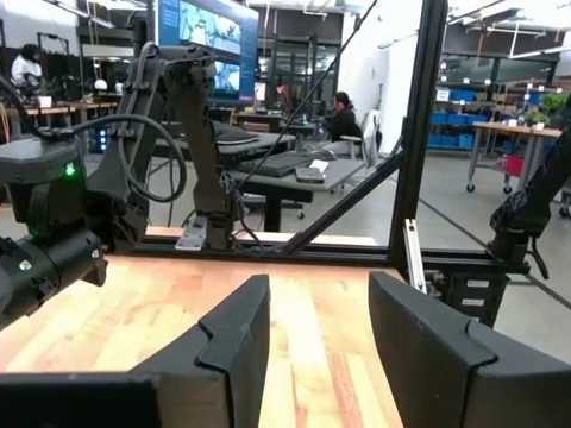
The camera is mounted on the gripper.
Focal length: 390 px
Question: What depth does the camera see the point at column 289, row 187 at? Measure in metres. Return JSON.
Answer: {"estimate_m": 1.193}

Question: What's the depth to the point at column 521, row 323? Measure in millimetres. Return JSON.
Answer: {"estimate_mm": 2192}

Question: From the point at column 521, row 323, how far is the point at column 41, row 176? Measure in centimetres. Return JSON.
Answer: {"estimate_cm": 252.6}

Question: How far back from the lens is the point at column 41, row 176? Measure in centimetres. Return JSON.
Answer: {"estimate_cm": 30.5}

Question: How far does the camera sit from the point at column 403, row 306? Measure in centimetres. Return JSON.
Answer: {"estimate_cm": 8.1}

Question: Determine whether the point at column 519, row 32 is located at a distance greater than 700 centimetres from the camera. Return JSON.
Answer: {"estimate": false}

